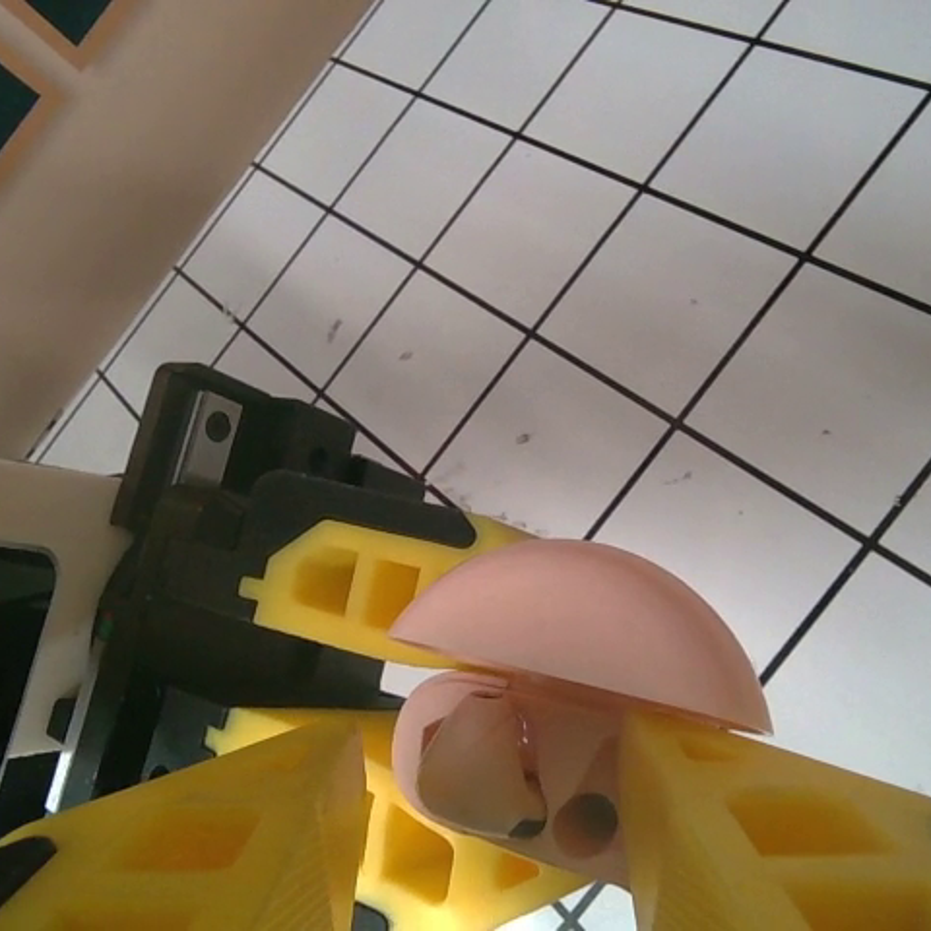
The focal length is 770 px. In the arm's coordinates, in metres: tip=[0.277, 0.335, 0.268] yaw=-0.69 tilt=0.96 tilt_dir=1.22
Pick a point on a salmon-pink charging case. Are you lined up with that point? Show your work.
Salmon-pink charging case: pixel (573, 635)
Spot straight below the gripper: (487, 756)
Error right in the picture: about 0.013 m
Error up in the picture: about 0.013 m
Picture right, in the arm's axes = (cos(yaw), sin(yaw)) = (cos(-0.69), sin(-0.69)) = (0.771, -0.637)
Picture up, in the arm's axes = (-sin(yaw), cos(yaw)) = (0.637, 0.771)
Move = error right * picture right + error up * picture up = 0.013 * (0.771, -0.637) + 0.013 * (0.637, 0.771) = (0.018, 0.002) m
Target = tip + move = (0.277, 0.335) + (0.018, 0.002) = (0.295, 0.337) m
Distance to move = sqrt(0.018^2 + 0.002^2) = 0.018 m
Lined up (within 0.02 m)? 0.018 < 0.02, so yes
